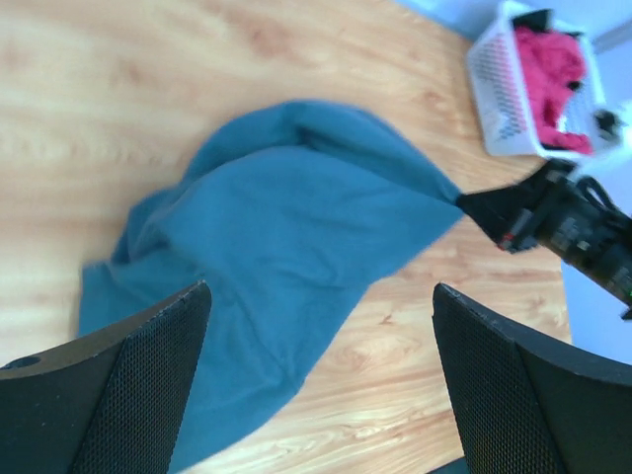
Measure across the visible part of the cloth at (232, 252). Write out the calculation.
Physical span ~ 24.0 cm
Endpoints: (165, 190), (329, 343)
Span in the image = sqrt((329 - 165)**2 + (343 - 190)**2) = 224 px
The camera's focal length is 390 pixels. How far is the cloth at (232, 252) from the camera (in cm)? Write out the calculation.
Depth = focal length * physical span / span in the image = 390 * 24.0 / 224 = 41.8 cm
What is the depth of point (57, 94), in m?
0.330
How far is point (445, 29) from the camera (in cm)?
68.9
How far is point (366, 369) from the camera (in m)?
0.473
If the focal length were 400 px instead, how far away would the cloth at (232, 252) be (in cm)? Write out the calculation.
Depth = focal length * physical span / span in the image = 400 * 24.0 / 224 = 42.9 cm
